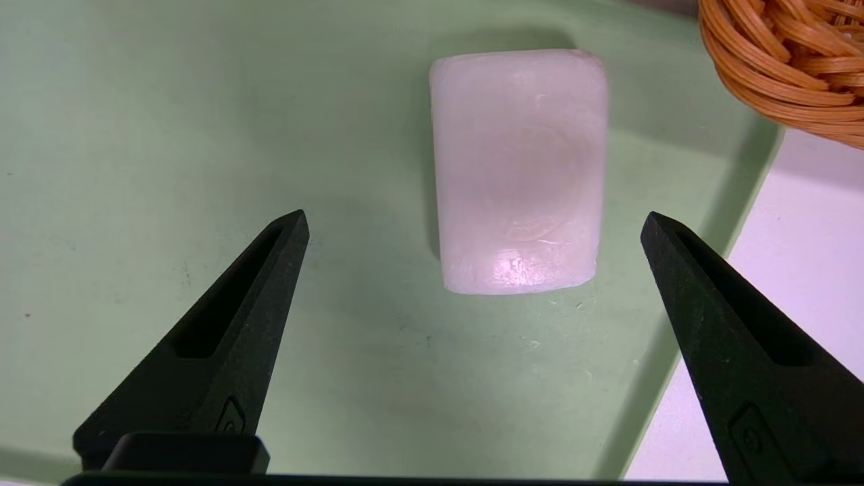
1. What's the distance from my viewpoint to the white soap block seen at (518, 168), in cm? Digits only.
15.1
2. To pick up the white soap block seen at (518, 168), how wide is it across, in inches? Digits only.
2.3
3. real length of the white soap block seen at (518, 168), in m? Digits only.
0.085
